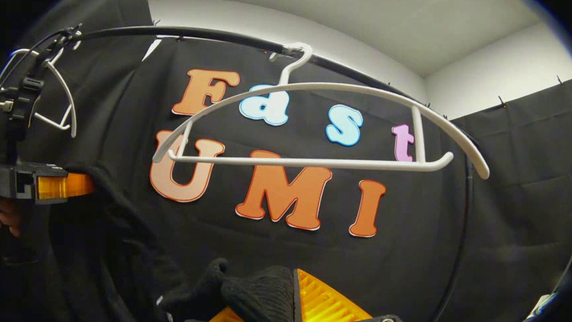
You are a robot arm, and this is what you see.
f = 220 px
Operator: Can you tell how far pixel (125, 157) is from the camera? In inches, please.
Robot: The distance between the lens and pixel (125, 157) is 30.1 in.
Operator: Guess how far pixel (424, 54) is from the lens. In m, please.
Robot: Looking through the camera, pixel (424, 54) is about 1.945 m away.
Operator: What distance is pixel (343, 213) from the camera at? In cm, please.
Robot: Pixel (343, 213) appears at a camera distance of 99.7 cm.
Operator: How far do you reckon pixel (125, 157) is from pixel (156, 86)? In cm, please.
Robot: Between pixel (125, 157) and pixel (156, 86), the distance is 45.0 cm.
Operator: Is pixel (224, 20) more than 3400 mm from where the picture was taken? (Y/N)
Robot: N
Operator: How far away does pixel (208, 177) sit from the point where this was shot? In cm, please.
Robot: Pixel (208, 177) lies at roughly 90.9 cm from the camera.
